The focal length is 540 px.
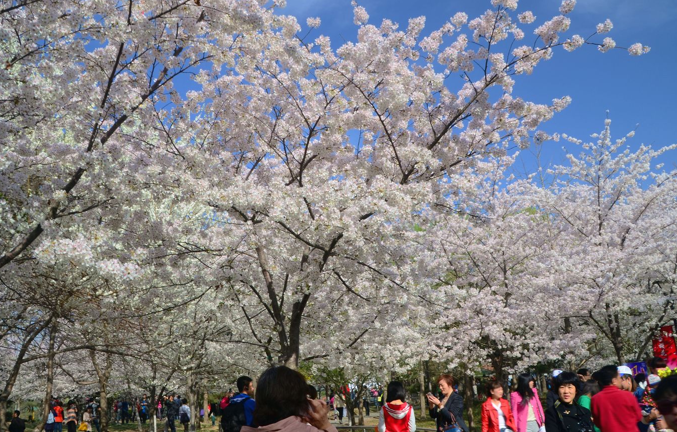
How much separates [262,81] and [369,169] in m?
2.43

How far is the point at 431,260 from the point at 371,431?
9.04m

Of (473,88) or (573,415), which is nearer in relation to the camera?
(573,415)

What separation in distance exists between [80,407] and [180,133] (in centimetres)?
4126

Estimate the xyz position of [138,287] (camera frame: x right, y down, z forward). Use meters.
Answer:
(-3.61, 1.29, 9.64)

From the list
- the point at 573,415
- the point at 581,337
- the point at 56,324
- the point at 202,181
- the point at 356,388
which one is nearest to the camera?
the point at 573,415

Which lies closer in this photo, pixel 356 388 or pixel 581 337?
pixel 581 337

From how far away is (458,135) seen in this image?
9.18 m

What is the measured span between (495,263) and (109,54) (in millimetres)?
14105

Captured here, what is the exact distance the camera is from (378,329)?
40.4 ft

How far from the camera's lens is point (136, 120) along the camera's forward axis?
26.3 feet

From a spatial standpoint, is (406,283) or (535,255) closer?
(406,283)

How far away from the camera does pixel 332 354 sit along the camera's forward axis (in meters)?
12.2

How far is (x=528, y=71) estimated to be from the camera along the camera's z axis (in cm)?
853

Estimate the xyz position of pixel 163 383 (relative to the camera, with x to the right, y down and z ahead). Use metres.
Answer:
(-6.32, 6.03, 19.21)

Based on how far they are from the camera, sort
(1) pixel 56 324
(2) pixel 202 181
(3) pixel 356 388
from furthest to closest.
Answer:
(3) pixel 356 388
(1) pixel 56 324
(2) pixel 202 181

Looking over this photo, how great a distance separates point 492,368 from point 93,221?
49.8ft

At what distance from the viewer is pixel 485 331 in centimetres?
1614

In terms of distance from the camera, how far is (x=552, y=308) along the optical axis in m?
16.2

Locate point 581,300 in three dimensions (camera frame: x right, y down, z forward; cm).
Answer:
(723, 251, 1607)

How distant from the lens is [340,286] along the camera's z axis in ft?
36.2

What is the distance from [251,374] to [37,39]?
1465cm

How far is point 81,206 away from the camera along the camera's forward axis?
7.71 m
